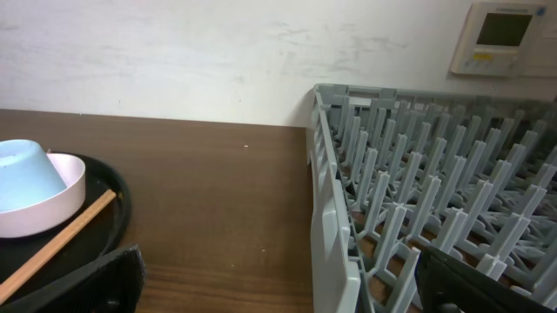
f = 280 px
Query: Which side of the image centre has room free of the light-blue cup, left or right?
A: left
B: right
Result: B
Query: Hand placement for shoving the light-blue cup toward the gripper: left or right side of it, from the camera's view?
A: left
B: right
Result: A
